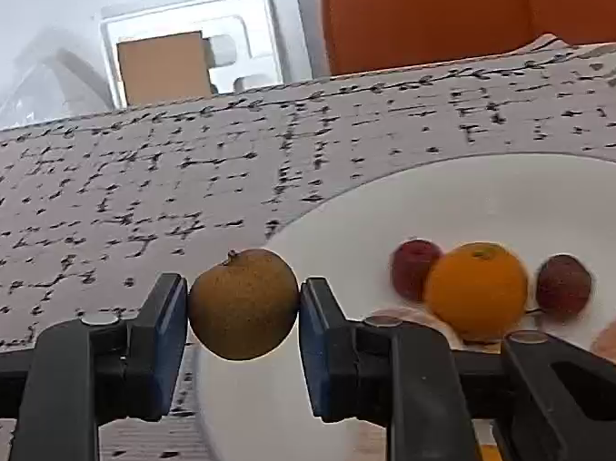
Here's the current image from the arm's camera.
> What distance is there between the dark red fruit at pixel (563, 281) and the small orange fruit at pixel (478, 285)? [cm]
Approx. 3.5 cm.
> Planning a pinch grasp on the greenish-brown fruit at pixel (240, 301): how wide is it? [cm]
Approx. 2.3 cm.
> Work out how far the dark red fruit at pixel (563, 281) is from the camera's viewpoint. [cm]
Approx. 22.6 cm.
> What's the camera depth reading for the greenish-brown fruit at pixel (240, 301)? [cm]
Approx. 12.7 cm.
